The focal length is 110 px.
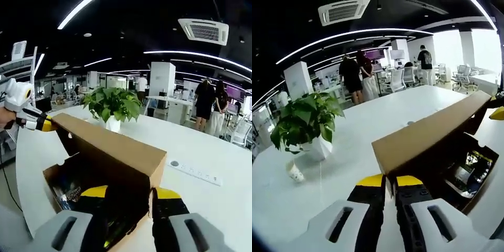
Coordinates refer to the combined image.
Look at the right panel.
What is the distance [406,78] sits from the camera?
3006 mm

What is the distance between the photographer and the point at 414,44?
5.009 metres

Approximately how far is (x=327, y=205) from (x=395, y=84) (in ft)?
9.037

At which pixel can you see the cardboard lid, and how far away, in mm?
(428, 137), 110 mm

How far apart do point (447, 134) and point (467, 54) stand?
5454 mm

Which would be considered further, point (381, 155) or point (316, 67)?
point (316, 67)

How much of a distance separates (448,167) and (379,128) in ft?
1.357

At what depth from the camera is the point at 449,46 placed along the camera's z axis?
10.859ft

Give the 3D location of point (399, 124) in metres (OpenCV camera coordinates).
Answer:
(0.112, -0.007, 0.578)

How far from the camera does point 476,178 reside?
0.161 meters

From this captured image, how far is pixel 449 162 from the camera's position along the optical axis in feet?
0.762

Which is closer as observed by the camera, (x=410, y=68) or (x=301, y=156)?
(x=301, y=156)

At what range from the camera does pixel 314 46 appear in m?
3.222

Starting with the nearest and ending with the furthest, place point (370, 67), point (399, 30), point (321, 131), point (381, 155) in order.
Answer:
point (381, 155) < point (321, 131) < point (370, 67) < point (399, 30)

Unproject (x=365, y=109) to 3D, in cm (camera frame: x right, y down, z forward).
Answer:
(-10.1, -13.7, 88.9)

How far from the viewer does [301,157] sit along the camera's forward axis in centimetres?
51.9

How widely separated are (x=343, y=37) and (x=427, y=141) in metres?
5.464

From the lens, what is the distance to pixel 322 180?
1.201 ft
